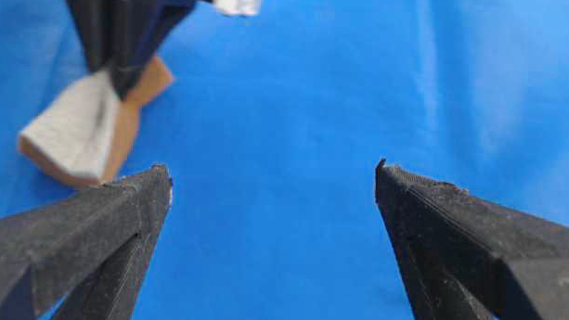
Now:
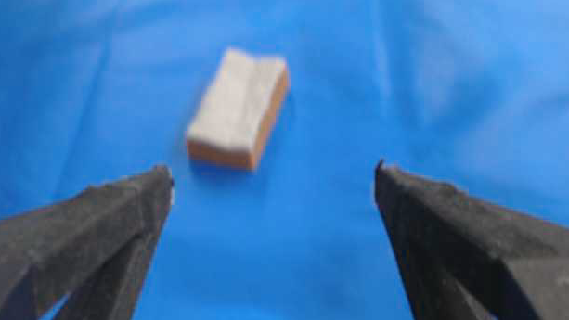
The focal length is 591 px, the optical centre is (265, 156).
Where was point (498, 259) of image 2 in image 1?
on the gripper
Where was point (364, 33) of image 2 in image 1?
[407, 12]
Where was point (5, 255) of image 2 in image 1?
on the gripper
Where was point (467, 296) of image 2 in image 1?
on the gripper
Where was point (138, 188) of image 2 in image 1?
on the gripper
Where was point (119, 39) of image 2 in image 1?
hidden
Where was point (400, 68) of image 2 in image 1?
[456, 64]
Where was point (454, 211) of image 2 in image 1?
on the gripper
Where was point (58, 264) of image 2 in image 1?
on the gripper
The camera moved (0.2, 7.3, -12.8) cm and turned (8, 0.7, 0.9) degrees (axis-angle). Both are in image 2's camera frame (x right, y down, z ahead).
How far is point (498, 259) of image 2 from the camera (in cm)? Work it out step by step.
Same point in image 1: it moves with the camera, so can't triangulate
Estimated depth ~ 9.3 cm
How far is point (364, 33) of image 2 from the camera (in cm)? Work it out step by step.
Same point in image 1: (407, 12)
Lens distortion: small
Corrected for the turn = (407, 12) rotated by (-8, -0.7, -0.9) degrees = (395, 95)
Shift in y = 95 - 33 = 62 px
Pixels from centre = 95 - 156 = -61 px
Depth = (focal length * move down - pixels from centre * move ahead) / shift = (591 * 7.3 - (-61) * (-12.8)) / 62 = (4314.3 - 780.8) / 62 = 3533.5 / 62 = 57.0 cm
